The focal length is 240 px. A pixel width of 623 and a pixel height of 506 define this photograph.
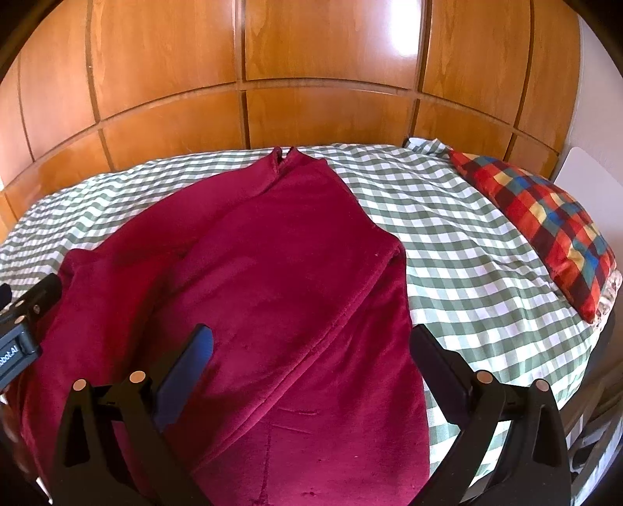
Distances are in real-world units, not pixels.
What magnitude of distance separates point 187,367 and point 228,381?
78 mm

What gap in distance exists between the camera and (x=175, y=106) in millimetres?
392

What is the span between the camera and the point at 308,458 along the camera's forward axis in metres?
0.114

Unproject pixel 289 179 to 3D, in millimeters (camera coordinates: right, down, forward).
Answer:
(-29, -106, 298)

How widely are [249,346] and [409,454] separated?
13.8 centimetres

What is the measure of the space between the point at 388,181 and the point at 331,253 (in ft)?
0.728

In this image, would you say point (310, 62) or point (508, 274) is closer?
point (508, 274)

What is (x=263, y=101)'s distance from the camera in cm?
42.5

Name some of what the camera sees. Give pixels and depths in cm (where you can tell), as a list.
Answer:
- pillow (545, 222)
- maroon garment (273, 311): 18.1 cm

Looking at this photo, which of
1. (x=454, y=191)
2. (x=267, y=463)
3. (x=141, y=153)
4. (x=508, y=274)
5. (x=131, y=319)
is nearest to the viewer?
(x=267, y=463)

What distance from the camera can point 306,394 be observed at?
14.3cm

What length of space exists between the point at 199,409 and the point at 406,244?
0.261 meters

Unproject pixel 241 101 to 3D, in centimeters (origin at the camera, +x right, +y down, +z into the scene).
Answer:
(-14.9, -34.6, 41.9)

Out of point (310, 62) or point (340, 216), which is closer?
point (340, 216)

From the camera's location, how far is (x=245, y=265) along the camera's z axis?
0.669 ft

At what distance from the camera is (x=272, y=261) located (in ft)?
0.694

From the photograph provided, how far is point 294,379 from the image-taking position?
148 mm

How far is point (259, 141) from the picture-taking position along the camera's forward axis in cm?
49.4
